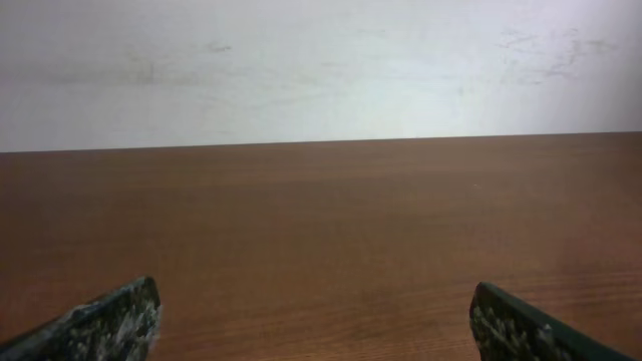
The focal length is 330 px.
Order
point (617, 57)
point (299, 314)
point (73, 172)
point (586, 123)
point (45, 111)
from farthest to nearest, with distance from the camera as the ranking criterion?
point (586, 123) > point (617, 57) > point (45, 111) > point (73, 172) > point (299, 314)

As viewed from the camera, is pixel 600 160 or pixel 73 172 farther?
pixel 600 160

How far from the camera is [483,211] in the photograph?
449 millimetres

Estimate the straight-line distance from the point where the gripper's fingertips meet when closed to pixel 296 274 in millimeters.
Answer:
248

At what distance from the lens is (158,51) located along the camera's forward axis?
52.0 cm

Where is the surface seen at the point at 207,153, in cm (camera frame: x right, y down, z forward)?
(-20.2, -4.8, 57.5)

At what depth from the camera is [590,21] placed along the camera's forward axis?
0.61 m

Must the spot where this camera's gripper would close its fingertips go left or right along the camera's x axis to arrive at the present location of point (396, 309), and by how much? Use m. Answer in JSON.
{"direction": "right", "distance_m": 0.070}

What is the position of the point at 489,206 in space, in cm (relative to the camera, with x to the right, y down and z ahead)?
(23.7, 3.5, 46.0)

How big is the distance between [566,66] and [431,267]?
57.8 centimetres

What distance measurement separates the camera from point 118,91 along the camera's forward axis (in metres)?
0.54

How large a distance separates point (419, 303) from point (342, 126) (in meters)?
0.40

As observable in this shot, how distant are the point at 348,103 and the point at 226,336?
18.06 inches

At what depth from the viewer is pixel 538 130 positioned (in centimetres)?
71.4

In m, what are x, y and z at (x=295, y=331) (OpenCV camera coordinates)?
(-0.023, 0.128, 0.278)

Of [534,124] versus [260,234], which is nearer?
[260,234]

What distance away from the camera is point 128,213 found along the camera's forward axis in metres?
0.41

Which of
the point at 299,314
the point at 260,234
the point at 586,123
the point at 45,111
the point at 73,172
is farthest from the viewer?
the point at 586,123

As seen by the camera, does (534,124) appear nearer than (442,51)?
No

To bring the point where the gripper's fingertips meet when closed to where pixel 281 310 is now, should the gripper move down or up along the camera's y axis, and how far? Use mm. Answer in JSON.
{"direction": "down", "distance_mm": 84}

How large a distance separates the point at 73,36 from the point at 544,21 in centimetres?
80.2

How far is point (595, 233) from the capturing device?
41.2 centimetres

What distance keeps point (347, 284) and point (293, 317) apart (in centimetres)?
6.5

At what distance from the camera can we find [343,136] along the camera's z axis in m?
0.64

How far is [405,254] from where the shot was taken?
368mm

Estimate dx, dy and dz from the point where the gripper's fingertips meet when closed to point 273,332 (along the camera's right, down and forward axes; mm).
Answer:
(-40, 95, 181)

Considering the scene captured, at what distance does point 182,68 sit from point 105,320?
1.797 feet
